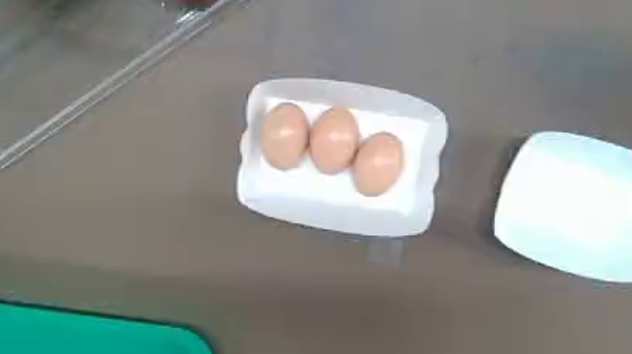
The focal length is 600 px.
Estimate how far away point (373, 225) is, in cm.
52.9
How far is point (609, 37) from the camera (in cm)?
52.3
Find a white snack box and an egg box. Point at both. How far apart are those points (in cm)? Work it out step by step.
White snack box: pixel (586, 208), depth ≈ 52.9 cm
Egg box: pixel (346, 157), depth ≈ 51.6 cm
Gap across the image ≈ 22.0 cm
Depth gap = 52.9 - 51.6 = 1.3 cm
Straight-line distance = √(gap across the image² + depth gap²) = √(22.0² + 1.3²) = 22.0 cm
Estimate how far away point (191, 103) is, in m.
0.539
